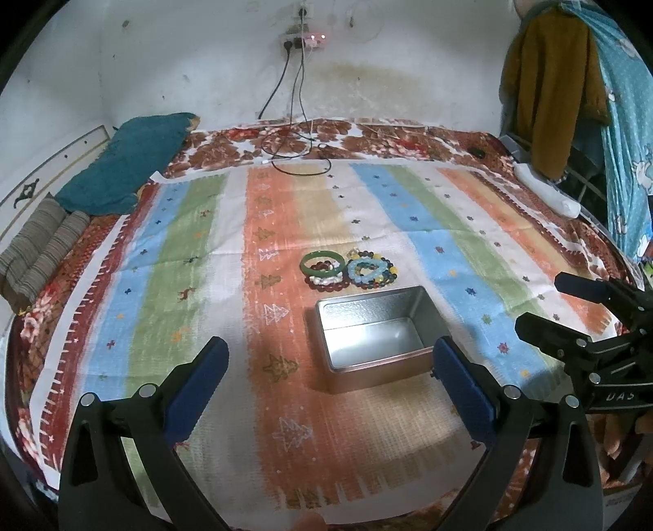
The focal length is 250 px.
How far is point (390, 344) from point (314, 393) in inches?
4.74

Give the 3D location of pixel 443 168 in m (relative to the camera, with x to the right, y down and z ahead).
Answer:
(0.430, -0.385, 0.837)

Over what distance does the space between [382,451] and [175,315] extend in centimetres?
33.0

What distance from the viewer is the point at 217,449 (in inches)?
7.61

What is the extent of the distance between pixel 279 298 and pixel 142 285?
0.859ft

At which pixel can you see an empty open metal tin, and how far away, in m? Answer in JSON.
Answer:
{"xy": [374, 333], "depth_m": 0.326}

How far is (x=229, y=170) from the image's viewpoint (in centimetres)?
69.0

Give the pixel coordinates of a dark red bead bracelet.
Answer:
[327,287]

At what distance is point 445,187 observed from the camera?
70.6 centimetres

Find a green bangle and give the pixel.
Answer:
[320,262]

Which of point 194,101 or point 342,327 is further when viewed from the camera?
point 194,101

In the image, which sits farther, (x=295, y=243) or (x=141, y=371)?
(x=295, y=243)

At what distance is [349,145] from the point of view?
87.5 cm

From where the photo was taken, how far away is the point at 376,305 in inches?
12.39

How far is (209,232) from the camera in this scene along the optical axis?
467mm

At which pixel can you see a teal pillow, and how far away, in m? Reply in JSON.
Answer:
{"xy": [130, 167], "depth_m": 0.561}

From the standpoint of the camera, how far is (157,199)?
22.54 inches

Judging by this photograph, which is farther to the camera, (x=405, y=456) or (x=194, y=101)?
(x=194, y=101)

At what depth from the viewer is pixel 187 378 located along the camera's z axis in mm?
75

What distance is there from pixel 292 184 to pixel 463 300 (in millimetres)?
495

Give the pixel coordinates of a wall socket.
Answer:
(306, 39)

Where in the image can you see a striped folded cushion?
[41, 249]

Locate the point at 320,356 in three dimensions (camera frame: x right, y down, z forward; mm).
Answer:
(-12, 107, 297)
